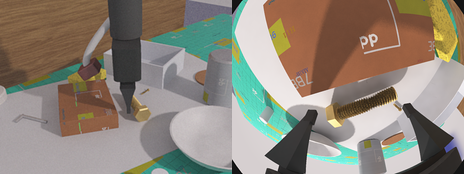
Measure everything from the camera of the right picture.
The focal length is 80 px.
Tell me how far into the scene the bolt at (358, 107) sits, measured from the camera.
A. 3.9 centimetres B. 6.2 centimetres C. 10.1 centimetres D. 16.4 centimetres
C
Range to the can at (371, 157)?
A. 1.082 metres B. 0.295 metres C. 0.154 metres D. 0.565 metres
C
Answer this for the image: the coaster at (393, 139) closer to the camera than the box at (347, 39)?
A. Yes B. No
B
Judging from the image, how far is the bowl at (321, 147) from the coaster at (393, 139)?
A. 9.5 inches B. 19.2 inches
A
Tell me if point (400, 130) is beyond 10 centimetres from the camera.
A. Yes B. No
A
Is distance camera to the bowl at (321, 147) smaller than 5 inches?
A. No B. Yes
A
